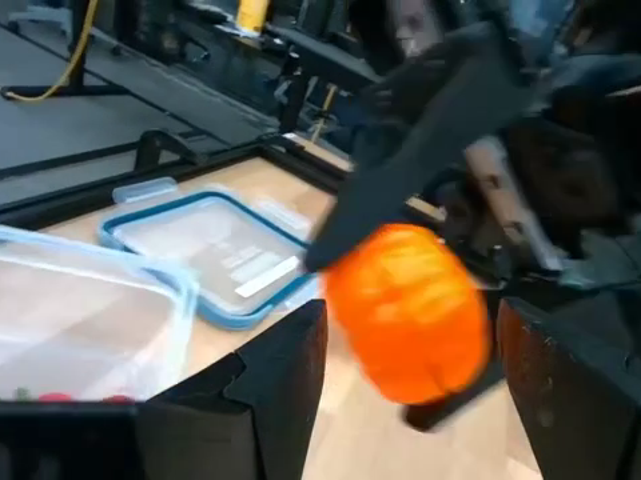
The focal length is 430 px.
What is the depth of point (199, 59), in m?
3.58
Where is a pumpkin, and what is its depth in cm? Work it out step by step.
Pixel: (407, 314)
Edge pixels: (357, 246), (465, 387)
Apparent span = √((465 - 357)² + (387 - 246)²) = 178 px
Physical span ≈ 4.4 cm
Distance from the camera = focal length · physical span / apparent span = 430 · 4.4 / 178 = 10.6 cm
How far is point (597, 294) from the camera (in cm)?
14.4
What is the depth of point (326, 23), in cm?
101.5
